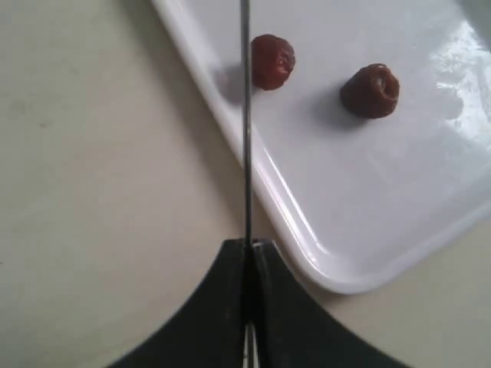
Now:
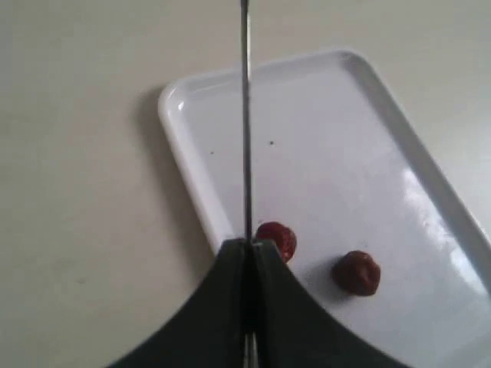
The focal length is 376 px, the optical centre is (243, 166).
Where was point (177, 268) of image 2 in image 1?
[155, 104]
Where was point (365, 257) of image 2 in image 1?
[380, 67]
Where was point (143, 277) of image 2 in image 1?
[115, 114]
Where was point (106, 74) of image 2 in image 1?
out of view
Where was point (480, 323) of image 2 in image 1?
out of view
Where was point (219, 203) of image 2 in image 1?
[198, 29]
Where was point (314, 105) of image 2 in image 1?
out of view
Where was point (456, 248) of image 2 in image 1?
[490, 64]
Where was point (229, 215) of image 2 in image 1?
[212, 41]
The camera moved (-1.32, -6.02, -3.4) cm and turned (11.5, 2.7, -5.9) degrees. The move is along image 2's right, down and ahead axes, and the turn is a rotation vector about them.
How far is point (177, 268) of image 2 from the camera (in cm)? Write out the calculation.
Same point in image 1: (155, 104)
Lens distortion: small
Without the rotation = (155, 104) rotated by (-11.5, -2.7, 5.9) degrees = (141, 170)
Shift in y = 170 − 268 = -98 px
Pixels from centre = 170 − 166 = 4 px
Depth = (focal length × move down − pixels from centre × move ahead) ÷ shift = (376 × (-6.02) − 4 × (-3.4)) ÷ (-98) = (-2263.52 − (-13.6)) ÷ (-98) = -2249.92 ÷ (-98) = 23.0 cm
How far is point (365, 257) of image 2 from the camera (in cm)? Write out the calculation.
Same point in image 1: (380, 67)
Lens distortion: small
Without the rotation = (380, 67) rotated by (-11.5, -2.7, 5.9) degrees = (362, 158)
Shift in y = 158 − 257 = -99 px
Pixels from centre = 158 − 166 = -8 px
Depth = (focal length × move down − pixels from centre × move ahead) ÷ shift = (376 × (-6.02) − (-8) × (-3.4)) ÷ (-99) = (-2263.52 − 27.2) ÷ (-99) = -2290.72 ÷ (-99) = 23.1 cm
